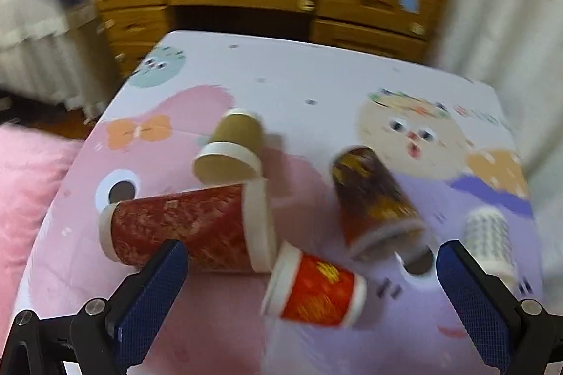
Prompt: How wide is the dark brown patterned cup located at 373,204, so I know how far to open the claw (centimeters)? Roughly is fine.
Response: About 6cm.

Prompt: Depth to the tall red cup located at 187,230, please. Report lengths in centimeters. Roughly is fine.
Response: About 23cm.

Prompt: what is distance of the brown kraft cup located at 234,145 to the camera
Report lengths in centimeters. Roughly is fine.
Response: About 31cm.

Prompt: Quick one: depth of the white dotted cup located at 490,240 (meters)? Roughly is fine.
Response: About 0.27m.

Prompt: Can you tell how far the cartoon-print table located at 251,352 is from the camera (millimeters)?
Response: About 242mm.

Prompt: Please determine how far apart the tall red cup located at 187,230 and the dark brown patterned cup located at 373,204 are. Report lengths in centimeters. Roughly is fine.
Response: About 16cm.

